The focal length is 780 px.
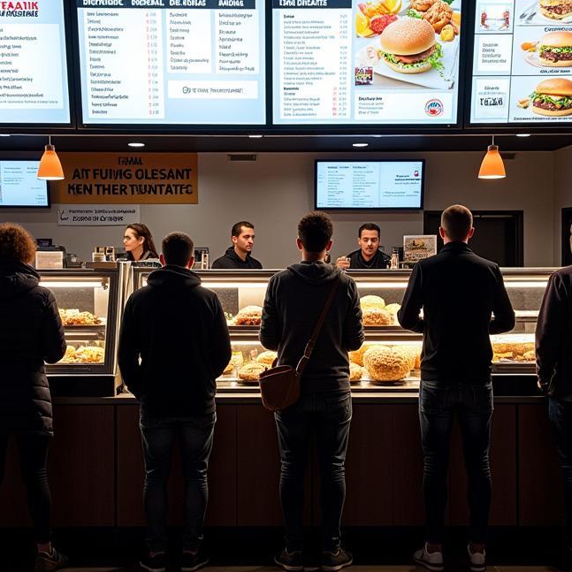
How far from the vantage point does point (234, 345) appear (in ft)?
16.1

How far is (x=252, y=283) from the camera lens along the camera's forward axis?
4.99 m

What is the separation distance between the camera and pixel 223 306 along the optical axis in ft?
16.6

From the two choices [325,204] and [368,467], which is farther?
[325,204]

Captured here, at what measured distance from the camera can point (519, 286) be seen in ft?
16.3

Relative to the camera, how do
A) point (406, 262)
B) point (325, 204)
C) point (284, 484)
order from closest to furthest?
point (284, 484), point (406, 262), point (325, 204)

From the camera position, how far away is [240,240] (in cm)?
695

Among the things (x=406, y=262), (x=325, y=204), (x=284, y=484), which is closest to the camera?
(x=284, y=484)

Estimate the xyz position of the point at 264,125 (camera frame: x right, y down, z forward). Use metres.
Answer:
(-0.13, -0.96, 4.66)

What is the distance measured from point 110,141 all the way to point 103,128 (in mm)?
4983

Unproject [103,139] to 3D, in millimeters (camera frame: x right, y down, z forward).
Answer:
(-2162, -1742, 9178)

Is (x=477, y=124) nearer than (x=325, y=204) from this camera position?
Yes

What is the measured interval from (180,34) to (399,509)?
302 centimetres

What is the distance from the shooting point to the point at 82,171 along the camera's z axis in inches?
398

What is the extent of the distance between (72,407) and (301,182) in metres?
6.48

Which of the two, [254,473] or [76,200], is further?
[76,200]

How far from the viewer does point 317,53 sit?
4.58 m

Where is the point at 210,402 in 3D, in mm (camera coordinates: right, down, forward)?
(-402, 622, 4154)

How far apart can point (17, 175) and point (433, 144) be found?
5307 millimetres

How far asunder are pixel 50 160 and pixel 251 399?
9.58 feet

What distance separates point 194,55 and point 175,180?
582 centimetres

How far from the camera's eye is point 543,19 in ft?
15.1

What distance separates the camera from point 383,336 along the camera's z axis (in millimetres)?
4812
